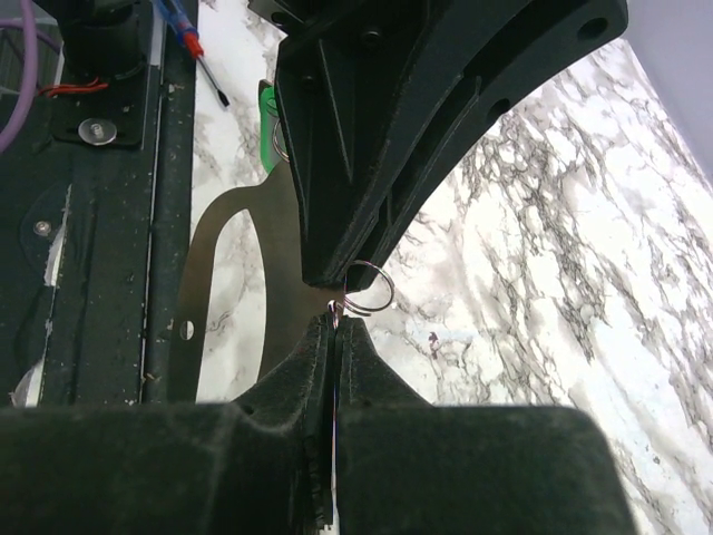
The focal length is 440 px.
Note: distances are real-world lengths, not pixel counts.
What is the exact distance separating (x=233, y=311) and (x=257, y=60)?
0.295 meters

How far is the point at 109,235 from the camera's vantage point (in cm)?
35.2

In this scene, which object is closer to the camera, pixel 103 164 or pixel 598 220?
pixel 103 164

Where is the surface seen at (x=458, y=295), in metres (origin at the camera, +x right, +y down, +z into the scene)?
(0.095, 0.024, 0.422)

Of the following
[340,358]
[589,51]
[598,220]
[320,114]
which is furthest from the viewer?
[598,220]

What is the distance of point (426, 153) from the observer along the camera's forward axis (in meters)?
0.138

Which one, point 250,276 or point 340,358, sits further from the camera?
point 250,276

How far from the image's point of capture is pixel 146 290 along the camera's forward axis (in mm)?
345

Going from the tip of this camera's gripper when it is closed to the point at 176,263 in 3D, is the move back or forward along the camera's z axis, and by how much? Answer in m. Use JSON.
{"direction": "forward", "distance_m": 0.212}

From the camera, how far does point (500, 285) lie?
1.452ft

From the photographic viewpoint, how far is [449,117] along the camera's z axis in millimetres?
134

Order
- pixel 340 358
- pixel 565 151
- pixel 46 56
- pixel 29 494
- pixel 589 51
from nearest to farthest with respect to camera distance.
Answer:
pixel 29 494 < pixel 340 358 < pixel 589 51 < pixel 46 56 < pixel 565 151

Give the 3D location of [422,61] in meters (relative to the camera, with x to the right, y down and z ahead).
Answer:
(0.017, -0.055, 0.114)

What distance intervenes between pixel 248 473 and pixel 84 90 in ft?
1.524

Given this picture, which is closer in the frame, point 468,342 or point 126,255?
point 126,255

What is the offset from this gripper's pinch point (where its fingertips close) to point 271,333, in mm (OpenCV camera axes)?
(-29, 5, 21)

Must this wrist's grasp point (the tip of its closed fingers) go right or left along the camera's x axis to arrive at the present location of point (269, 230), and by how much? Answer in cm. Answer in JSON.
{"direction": "left", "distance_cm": 3.0}

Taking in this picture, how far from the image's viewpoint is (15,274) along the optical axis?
1.040 feet

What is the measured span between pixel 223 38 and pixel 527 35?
456 millimetres

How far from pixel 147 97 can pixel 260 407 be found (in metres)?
0.432

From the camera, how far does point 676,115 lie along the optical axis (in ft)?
2.260

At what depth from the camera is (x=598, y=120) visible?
62.2 centimetres

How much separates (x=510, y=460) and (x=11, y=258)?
397 mm

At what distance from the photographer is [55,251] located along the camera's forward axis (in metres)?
0.332

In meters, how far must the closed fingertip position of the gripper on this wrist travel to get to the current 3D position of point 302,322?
0.020

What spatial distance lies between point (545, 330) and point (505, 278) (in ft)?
0.212

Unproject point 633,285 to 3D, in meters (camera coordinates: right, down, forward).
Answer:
(0.315, 0.017, 0.498)
